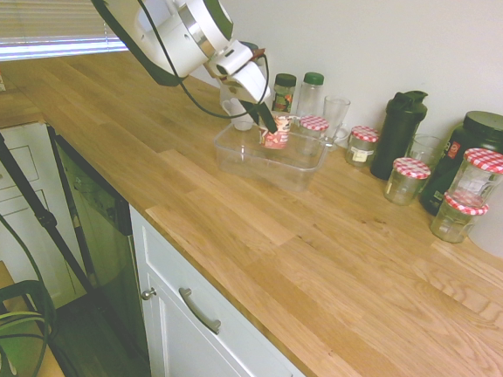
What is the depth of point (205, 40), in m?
0.588
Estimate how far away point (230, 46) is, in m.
0.686
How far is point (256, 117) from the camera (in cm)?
83.7
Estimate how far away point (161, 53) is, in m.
0.589
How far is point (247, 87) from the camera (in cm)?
67.5
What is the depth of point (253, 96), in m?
0.686
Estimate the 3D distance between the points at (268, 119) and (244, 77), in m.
0.137
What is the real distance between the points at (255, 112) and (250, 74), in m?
0.165
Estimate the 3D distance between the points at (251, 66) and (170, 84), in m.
0.160
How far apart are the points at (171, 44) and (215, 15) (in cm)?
8.7
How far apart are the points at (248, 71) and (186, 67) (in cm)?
12.4
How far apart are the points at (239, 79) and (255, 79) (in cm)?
3.1
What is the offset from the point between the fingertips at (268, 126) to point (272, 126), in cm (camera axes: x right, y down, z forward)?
0.6, 0.8, -3.5
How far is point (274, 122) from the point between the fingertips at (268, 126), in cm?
3.8
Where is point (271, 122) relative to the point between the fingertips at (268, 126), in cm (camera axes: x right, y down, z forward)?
0.3, 0.2, -4.0
